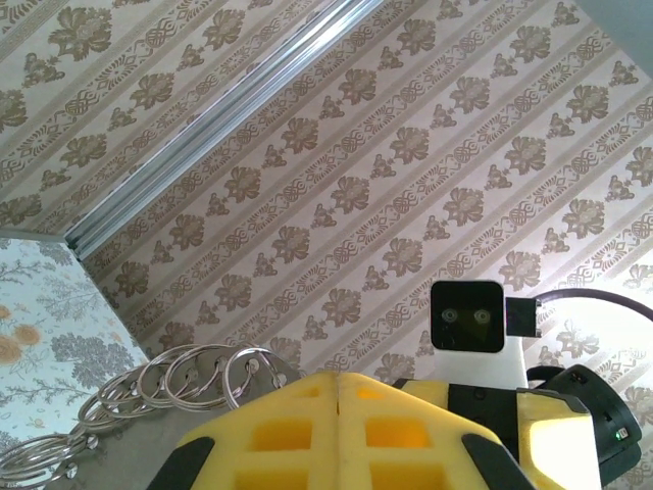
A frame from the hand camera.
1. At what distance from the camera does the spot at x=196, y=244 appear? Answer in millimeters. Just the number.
722
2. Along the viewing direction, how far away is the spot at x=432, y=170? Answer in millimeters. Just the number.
685
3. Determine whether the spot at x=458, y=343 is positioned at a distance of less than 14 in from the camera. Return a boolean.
true
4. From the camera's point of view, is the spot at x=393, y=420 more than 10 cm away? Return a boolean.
false
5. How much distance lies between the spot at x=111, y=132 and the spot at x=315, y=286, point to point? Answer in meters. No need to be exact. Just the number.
0.40
